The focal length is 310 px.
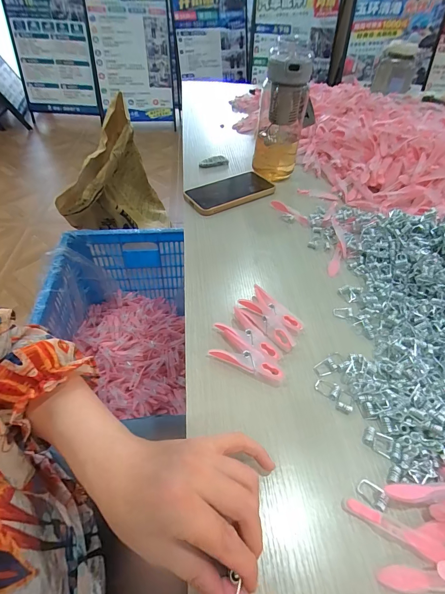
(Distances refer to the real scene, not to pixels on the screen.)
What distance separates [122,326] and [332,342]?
2.538 feet

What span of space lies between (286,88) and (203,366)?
46.5cm

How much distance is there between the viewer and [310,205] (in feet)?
1.769

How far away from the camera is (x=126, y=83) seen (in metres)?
2.401

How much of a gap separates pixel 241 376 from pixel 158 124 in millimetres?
2754

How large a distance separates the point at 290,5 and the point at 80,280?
2172mm

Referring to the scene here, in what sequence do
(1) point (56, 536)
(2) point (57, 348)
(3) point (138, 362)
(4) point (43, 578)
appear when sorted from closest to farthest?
(4) point (43, 578)
(1) point (56, 536)
(2) point (57, 348)
(3) point (138, 362)

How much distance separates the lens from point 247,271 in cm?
45.1

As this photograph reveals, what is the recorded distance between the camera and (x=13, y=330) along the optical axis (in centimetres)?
32.7

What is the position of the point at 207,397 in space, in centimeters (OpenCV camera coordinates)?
(-1.4, 9.7, 30.3)

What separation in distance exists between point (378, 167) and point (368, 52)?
2044 mm

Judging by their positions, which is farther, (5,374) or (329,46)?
(329,46)

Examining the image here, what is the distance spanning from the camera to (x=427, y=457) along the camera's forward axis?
0.872ft

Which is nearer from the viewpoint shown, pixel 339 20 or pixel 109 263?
pixel 109 263

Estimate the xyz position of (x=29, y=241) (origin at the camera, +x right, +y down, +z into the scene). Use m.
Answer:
(-0.985, -0.285, 1.592)

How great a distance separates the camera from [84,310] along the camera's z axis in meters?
1.121

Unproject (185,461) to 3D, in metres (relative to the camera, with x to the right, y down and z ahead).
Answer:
(-0.026, 0.114, 0.215)

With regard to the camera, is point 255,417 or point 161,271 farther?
point 161,271

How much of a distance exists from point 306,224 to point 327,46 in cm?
233.6

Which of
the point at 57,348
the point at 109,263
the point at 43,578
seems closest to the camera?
the point at 43,578

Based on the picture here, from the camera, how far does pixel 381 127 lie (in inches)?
24.52

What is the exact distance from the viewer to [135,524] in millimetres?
201

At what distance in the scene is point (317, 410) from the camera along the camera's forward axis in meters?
0.302
